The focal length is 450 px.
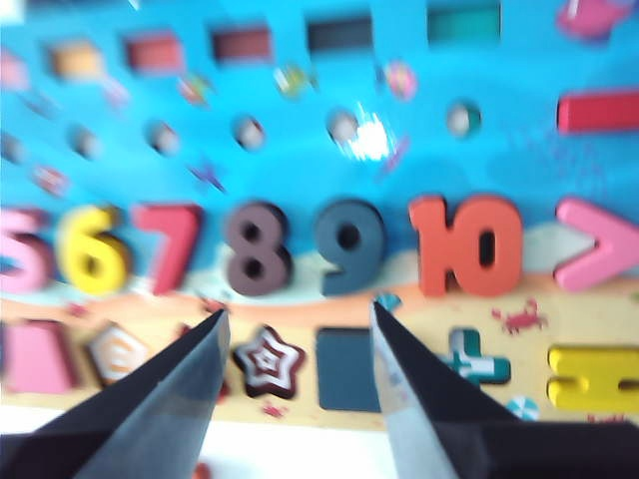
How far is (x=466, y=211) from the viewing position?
0.167m

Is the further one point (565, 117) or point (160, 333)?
point (160, 333)

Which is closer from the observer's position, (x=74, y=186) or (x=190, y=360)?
(x=190, y=360)

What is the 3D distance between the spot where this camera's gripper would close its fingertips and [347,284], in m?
0.047

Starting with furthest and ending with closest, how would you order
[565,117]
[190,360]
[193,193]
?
[193,193] > [565,117] > [190,360]

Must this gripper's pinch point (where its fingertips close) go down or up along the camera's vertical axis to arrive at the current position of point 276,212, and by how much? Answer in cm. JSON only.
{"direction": "up", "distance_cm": 3.5}

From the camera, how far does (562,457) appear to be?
0.056 metres

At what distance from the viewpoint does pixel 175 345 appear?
0.369 feet

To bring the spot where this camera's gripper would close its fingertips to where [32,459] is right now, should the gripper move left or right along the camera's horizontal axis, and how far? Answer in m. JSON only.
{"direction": "left", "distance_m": 0.031}

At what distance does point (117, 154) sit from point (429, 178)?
132mm

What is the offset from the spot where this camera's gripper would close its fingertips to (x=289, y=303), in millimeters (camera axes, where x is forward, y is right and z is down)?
(57, -7, 4)

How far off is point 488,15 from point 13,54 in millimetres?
198

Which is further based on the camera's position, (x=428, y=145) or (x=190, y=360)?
(x=428, y=145)

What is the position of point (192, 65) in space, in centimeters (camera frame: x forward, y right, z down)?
(18.4, -5.4, -7.0)

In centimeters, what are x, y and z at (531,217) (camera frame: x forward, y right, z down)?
(17.0, 7.7, -0.8)

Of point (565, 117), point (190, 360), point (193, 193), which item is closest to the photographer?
point (190, 360)

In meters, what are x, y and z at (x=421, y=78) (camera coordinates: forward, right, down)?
(0.169, 0.035, -0.060)

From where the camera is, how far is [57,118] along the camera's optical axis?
19.9cm

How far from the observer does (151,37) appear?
0.186m

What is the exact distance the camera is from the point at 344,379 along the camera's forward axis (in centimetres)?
19.1

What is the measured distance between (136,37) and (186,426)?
0.513 ft

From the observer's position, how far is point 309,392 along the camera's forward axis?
0.654 ft

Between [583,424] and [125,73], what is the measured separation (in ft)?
0.652

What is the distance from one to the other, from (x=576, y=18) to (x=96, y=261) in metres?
0.213

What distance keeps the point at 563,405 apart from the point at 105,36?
0.235 m

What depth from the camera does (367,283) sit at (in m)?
0.179

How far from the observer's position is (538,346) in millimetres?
178
